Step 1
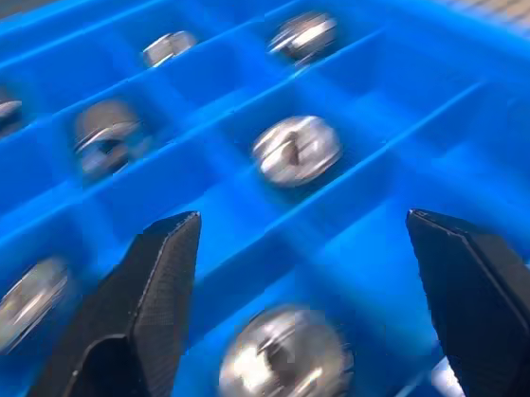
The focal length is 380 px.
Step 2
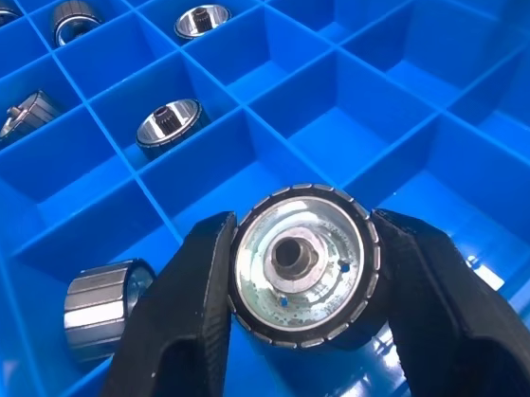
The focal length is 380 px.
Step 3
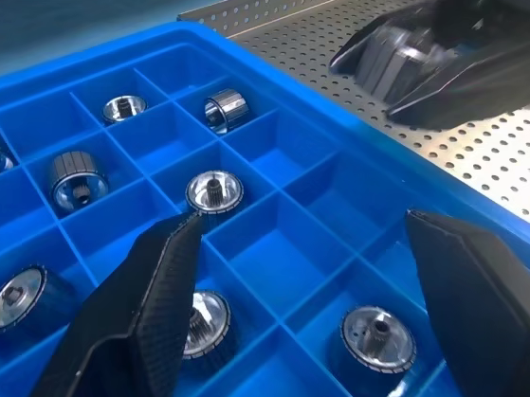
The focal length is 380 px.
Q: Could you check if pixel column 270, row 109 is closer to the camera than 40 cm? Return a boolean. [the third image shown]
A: True
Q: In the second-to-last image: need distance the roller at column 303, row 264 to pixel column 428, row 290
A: 2.9 cm
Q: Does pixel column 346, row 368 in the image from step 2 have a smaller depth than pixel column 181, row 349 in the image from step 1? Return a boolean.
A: False
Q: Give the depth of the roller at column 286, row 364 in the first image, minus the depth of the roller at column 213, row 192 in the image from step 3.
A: -11.3 cm
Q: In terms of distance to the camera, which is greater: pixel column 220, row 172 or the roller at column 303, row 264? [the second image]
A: Pixel column 220, row 172
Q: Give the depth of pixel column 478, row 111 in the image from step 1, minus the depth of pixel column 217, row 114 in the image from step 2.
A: -2.8 cm
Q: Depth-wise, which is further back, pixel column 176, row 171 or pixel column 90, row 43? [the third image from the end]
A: Pixel column 90, row 43
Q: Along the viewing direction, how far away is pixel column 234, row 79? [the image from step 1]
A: 20.8 cm
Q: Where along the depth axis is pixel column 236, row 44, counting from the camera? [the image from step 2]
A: 19.8 cm
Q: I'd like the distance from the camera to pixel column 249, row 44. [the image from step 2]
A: 20.2 cm
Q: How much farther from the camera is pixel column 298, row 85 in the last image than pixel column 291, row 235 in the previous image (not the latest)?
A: 15.7 cm
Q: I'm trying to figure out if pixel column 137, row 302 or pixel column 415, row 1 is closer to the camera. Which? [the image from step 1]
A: Pixel column 137, row 302
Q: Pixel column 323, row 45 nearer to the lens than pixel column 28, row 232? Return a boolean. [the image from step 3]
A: False
